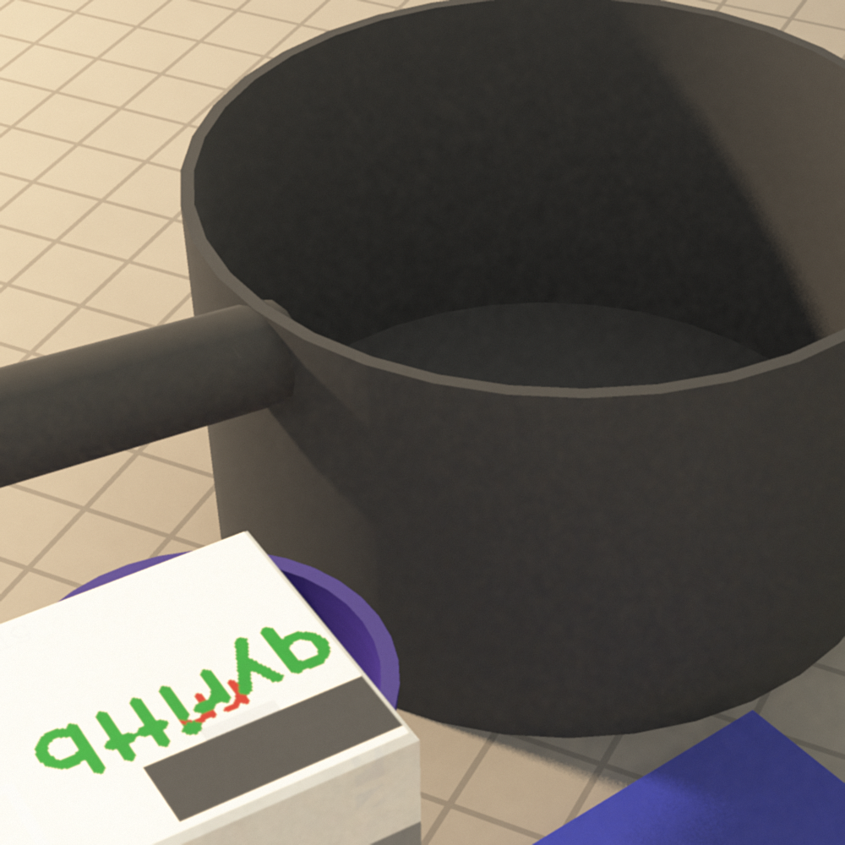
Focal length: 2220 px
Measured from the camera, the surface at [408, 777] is 224 mm away.
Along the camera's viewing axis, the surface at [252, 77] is 526 mm out.
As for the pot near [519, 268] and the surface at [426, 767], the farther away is the pot near [519, 268].
